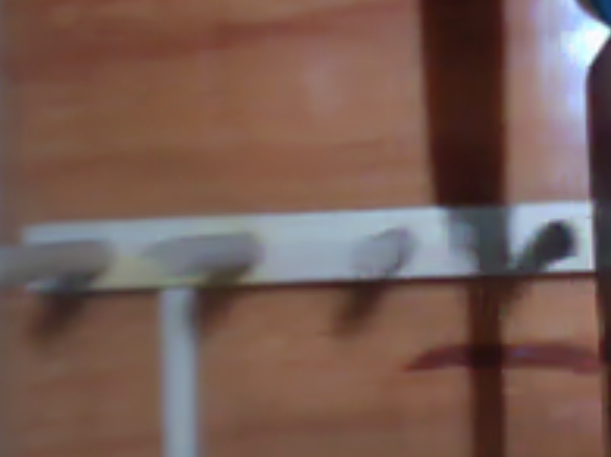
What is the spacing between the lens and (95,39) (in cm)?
42.1

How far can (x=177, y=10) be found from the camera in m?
0.417

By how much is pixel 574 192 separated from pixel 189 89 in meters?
0.116

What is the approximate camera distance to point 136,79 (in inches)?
16.47

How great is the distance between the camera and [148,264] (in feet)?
1.337

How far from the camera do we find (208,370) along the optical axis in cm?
41.4

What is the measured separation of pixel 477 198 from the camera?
0.402m

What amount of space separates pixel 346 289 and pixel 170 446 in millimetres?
68

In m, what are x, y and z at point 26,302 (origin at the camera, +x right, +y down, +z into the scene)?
(-0.081, 0.021, 0.422)

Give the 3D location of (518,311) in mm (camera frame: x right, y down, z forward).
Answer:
(61, 24, 400)

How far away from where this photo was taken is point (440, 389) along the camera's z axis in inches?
15.87

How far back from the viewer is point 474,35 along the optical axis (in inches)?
15.87

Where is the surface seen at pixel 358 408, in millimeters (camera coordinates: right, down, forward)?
(15, 52, 407)

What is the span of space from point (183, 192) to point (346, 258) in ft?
0.179

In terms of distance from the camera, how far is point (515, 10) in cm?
40.1

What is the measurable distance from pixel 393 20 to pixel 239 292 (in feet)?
0.297

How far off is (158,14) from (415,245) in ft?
0.338
